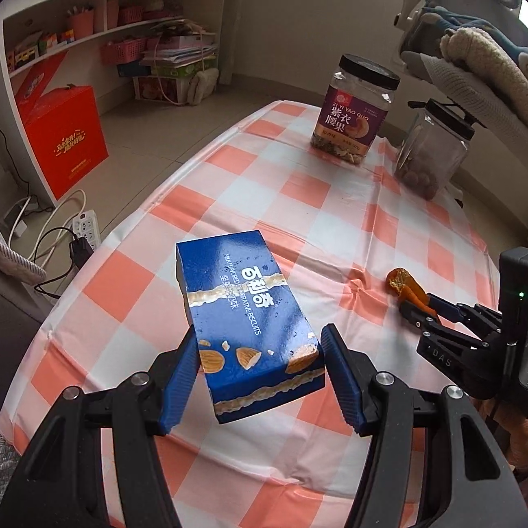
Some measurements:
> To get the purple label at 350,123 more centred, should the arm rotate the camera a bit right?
yes
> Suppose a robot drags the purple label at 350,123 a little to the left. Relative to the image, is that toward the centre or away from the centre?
toward the centre
